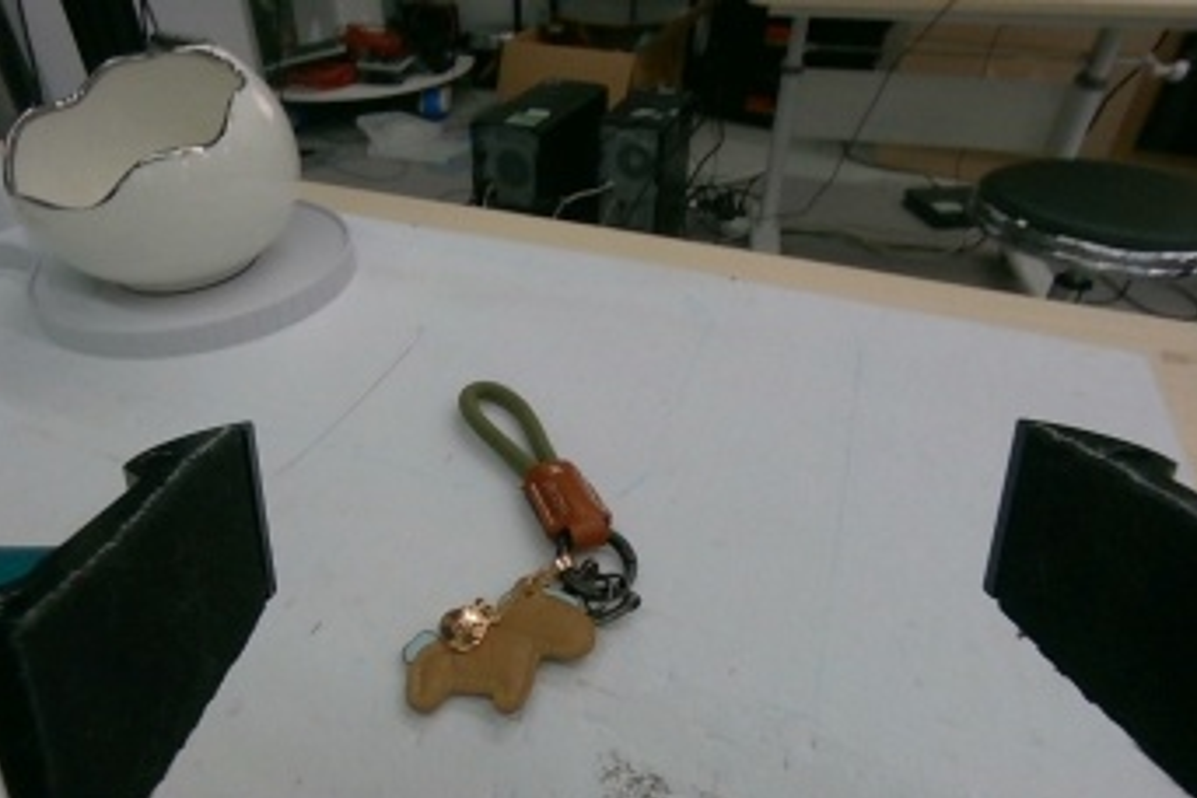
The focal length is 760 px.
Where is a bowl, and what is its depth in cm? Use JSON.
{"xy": [152, 166], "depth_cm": 32.4}
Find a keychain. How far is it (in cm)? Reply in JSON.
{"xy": [477, 656], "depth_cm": 22.4}
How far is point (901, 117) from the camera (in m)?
2.202
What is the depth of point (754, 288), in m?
0.407
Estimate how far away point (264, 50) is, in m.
2.668
